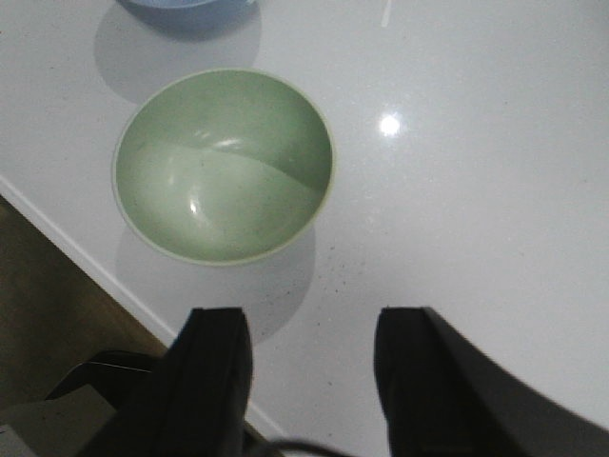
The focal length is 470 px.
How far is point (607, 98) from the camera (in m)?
0.37
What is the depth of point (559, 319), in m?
0.31
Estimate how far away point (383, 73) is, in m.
0.38
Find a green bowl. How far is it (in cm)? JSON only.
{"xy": [223, 170], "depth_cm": 33.6}
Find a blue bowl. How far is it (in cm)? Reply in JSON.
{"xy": [176, 16], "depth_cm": 34.0}
